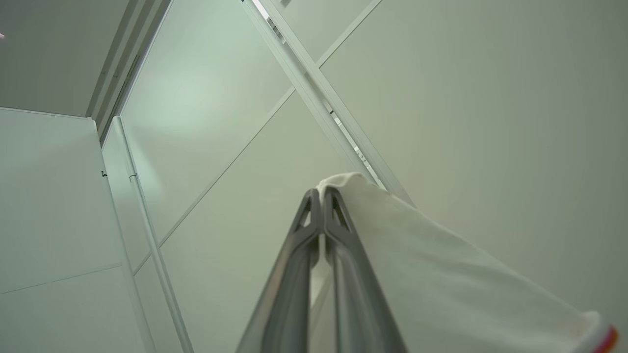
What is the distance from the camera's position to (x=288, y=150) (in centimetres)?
57.1

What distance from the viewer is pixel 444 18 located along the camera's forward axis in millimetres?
404

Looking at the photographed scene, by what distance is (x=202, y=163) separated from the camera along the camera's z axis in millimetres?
725

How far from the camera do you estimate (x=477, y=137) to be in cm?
39.0

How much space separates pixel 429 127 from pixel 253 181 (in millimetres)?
423

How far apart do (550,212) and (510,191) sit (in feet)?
0.188

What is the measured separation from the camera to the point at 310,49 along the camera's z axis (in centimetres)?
54.0

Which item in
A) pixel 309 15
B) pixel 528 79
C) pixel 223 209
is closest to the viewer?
pixel 528 79

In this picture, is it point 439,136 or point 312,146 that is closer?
point 439,136

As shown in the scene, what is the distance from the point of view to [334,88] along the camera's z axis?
0.515 metres

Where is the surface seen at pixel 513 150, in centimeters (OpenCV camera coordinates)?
(31.1, -3.8, 36.7)

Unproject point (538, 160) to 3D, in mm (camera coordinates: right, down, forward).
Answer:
(338, -23, 351)

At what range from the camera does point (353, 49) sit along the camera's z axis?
0.491m

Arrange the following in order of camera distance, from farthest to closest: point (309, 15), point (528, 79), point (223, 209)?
point (223, 209) > point (309, 15) > point (528, 79)

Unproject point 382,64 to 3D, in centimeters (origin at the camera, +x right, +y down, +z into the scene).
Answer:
(13.2, -21.4, 46.2)

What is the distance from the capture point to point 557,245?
34.4 centimetres

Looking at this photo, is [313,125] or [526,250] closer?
[526,250]

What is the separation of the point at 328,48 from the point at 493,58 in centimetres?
30.3

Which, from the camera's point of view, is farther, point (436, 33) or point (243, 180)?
point (243, 180)

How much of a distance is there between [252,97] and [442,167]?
0.470 metres

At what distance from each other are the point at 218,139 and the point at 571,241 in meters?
0.764

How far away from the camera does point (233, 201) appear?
0.661m

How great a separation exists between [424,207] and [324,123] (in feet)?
0.860
